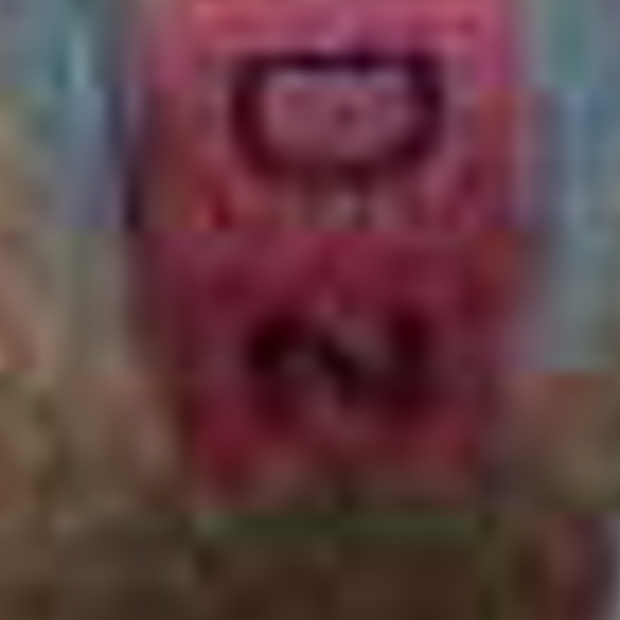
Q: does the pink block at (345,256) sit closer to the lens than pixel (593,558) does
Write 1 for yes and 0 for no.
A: 1
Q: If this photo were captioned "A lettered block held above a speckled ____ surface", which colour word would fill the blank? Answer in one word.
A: Brown
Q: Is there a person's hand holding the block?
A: No, no hand is visible.
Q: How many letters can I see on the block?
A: Two letters
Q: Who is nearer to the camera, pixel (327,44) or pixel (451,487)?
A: pixel (327,44)
